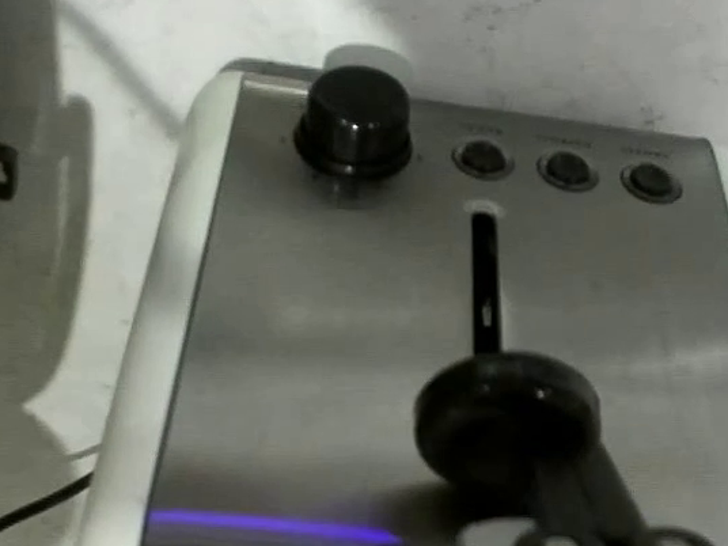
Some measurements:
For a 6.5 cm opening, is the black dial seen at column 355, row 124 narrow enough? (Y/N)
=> Y
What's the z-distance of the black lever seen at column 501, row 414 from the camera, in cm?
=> approximately 16.6 cm
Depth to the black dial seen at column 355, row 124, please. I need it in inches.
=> approximately 9.3 in
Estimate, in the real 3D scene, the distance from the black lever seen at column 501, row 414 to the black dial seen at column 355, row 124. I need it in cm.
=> approximately 10.1 cm
